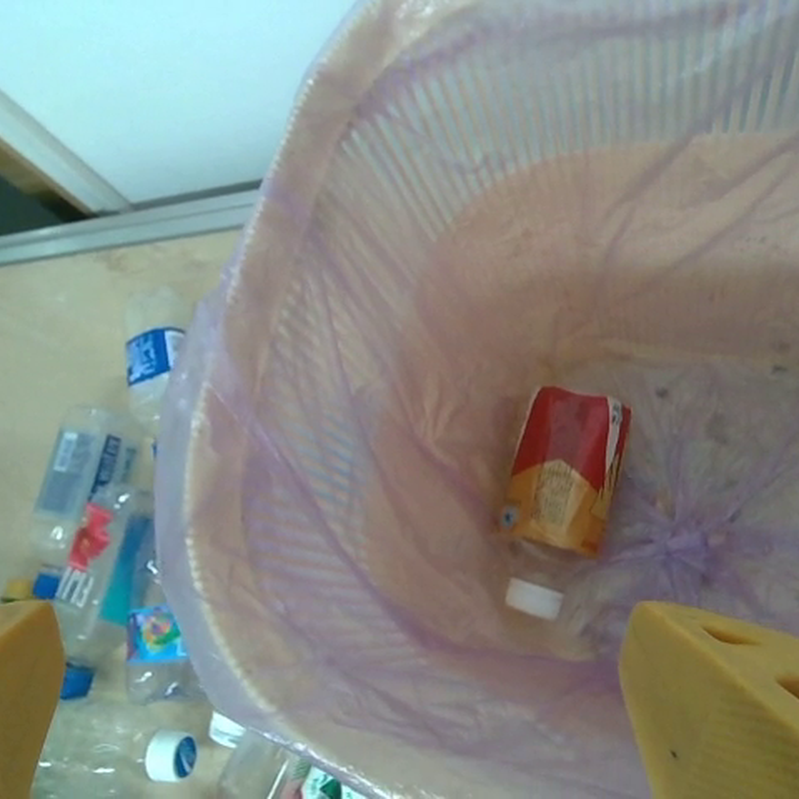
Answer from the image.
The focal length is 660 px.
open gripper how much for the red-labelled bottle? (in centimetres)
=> about 5.6 cm
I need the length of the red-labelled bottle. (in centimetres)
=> about 12.7 cm
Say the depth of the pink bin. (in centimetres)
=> about 20.4 cm
